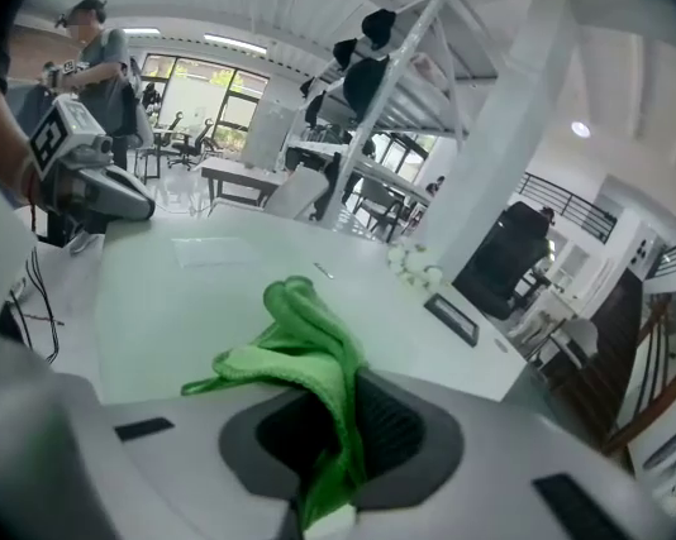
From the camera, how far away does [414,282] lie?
49.4 cm

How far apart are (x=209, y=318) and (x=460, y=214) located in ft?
2.777

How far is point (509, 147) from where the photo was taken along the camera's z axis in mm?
488

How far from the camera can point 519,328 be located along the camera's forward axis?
172.5 centimetres

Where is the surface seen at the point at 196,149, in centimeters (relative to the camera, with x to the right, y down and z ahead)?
(-274.8, -230.8, 287.3)

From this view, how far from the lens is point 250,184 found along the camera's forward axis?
133.8cm

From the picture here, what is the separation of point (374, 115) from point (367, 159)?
0.156 m

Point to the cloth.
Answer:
(304, 333)

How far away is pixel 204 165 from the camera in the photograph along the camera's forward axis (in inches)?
45.51

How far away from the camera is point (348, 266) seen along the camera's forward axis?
1.441ft

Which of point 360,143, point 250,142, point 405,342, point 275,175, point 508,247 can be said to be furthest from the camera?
point 250,142

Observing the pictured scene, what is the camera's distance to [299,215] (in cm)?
68.1

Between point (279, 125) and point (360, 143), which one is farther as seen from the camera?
point (279, 125)

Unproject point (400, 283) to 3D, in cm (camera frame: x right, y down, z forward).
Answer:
(16.2, 3.6, 47.3)

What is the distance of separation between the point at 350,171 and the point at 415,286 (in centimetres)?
45.5

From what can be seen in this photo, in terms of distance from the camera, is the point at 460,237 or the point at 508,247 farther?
the point at 508,247

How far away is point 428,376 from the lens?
0.240 metres
